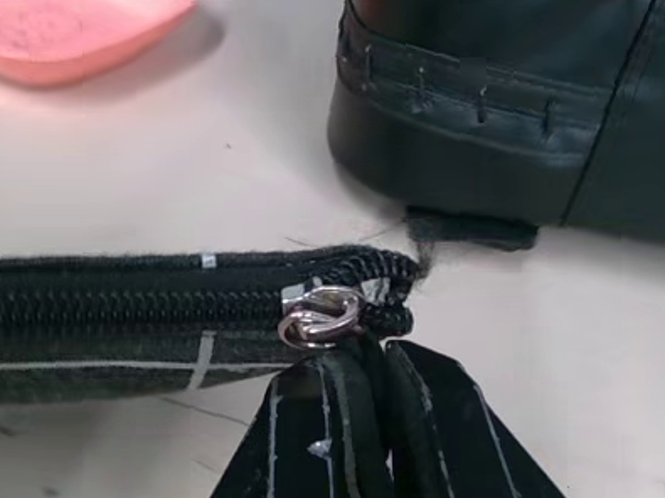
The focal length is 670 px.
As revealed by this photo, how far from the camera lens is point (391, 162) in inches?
10.37

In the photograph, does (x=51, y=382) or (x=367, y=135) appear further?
(x=367, y=135)

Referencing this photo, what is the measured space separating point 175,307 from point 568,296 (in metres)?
0.250

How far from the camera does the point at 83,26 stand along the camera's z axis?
34.9cm

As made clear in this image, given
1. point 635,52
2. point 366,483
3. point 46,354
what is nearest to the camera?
point 366,483

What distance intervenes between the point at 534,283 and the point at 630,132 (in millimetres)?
84

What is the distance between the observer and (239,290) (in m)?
0.092

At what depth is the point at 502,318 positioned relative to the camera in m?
0.286

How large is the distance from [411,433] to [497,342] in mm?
213

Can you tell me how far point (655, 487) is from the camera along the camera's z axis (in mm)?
240

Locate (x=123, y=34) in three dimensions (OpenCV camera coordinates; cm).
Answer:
(-10.1, -10.3, 32.1)

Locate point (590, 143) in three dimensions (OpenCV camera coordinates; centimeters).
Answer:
(9.3, -3.8, 24.9)

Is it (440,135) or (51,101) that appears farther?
(51,101)

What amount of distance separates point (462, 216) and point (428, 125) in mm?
50

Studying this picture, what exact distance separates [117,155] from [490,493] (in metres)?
0.275

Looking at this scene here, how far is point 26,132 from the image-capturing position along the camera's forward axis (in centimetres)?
30.1

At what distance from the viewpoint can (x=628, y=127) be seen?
0.803 feet

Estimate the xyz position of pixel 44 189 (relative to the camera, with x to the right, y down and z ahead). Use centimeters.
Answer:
(-12.3, -2.5, 27.7)

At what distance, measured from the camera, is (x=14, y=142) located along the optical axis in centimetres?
29.4

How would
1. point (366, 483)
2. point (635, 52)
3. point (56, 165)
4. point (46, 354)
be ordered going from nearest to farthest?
1. point (366, 483)
2. point (46, 354)
3. point (635, 52)
4. point (56, 165)

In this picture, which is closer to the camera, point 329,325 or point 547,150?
point 329,325

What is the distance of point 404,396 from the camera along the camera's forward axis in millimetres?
77

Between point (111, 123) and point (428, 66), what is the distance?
162 mm
